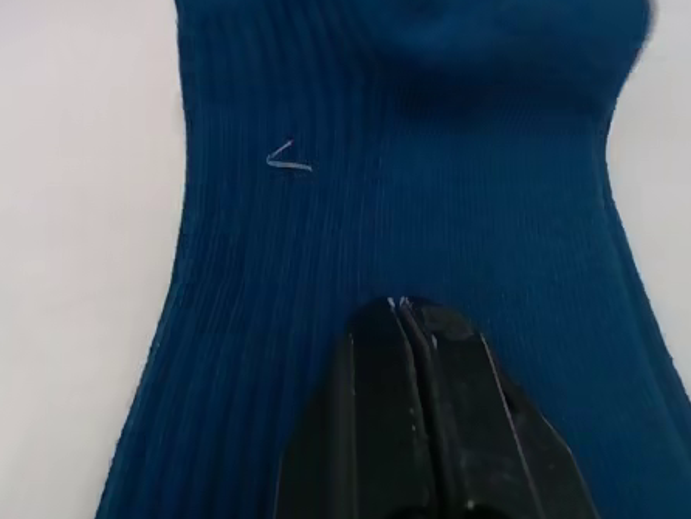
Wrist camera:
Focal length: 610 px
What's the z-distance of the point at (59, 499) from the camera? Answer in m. 0.090
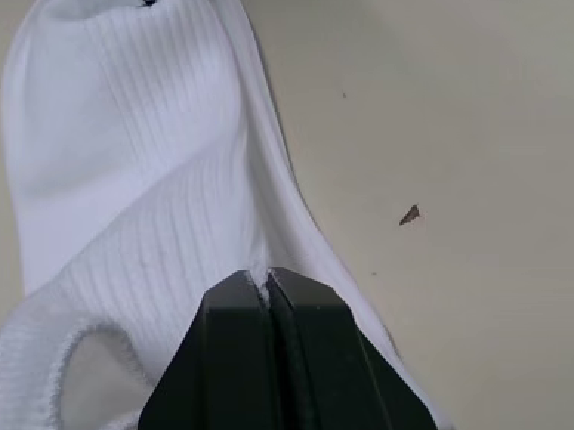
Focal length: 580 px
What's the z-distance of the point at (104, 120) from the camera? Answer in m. 0.161
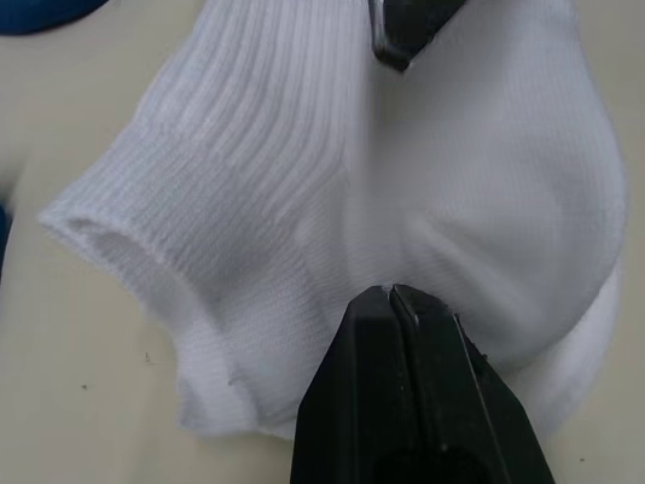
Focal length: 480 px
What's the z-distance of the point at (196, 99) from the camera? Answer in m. 0.082
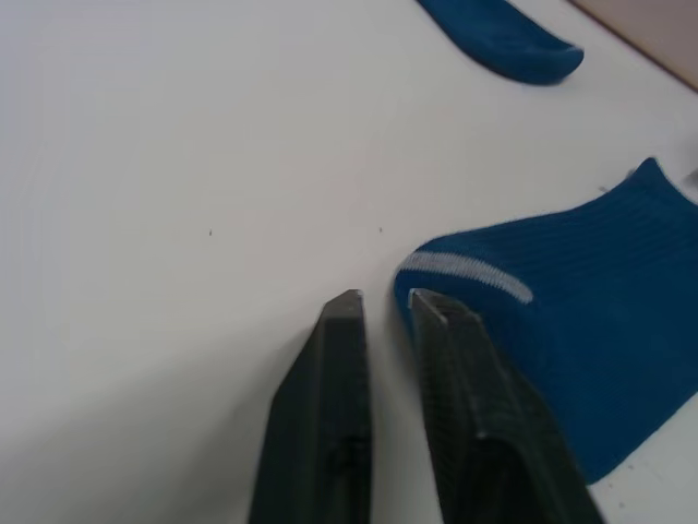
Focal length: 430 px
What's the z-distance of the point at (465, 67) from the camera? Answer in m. 0.243
